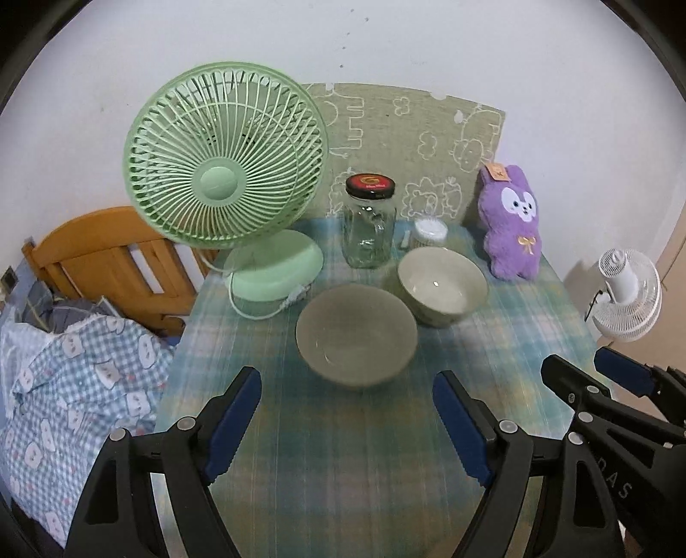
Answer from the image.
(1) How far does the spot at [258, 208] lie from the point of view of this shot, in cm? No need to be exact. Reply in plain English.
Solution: I'd say 24 centimetres.
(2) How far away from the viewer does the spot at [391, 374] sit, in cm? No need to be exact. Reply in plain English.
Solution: The spot at [391, 374] sits about 23 centimetres away.
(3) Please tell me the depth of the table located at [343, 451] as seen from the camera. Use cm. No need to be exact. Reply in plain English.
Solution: Looks like 24 centimetres.
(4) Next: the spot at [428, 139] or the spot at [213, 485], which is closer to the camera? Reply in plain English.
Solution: The spot at [213, 485].
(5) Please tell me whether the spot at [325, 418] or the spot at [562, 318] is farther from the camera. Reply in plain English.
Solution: The spot at [562, 318] sits farther back.
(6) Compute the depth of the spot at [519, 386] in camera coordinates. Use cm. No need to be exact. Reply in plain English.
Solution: The spot at [519, 386] sits about 28 centimetres away.
